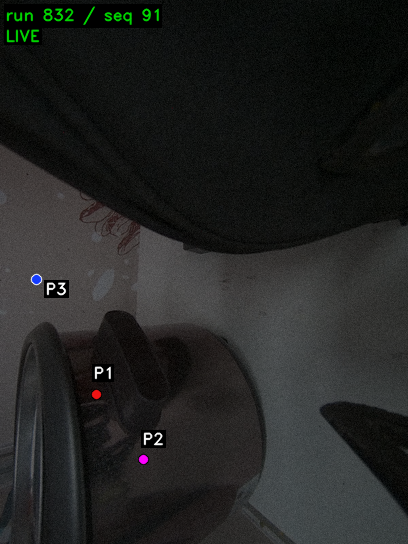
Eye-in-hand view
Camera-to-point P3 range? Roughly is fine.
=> 0.37 metres.
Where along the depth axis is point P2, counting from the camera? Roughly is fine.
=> 0.12 metres.
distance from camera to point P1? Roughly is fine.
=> 0.13 metres.
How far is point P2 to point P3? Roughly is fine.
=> 0.35 metres.
